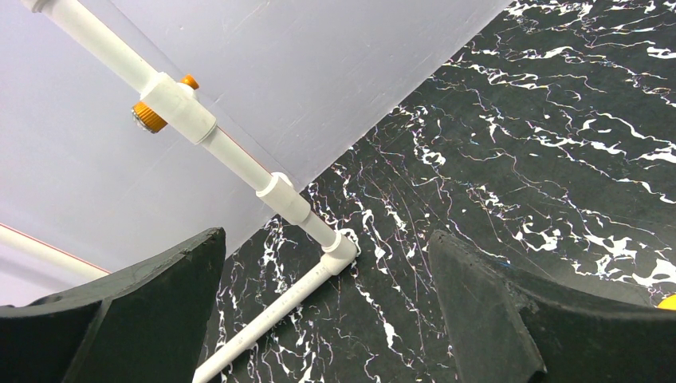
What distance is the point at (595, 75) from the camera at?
411 millimeters or so.

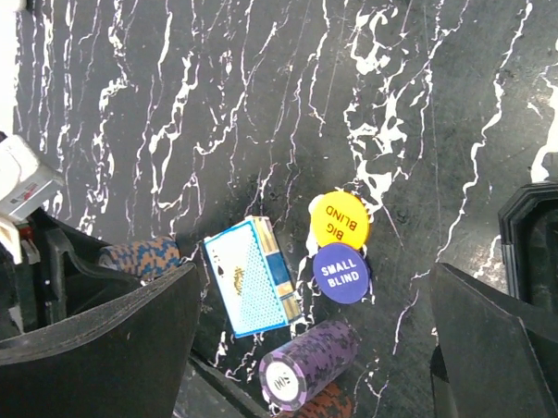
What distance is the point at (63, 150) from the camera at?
569 millimeters or so.

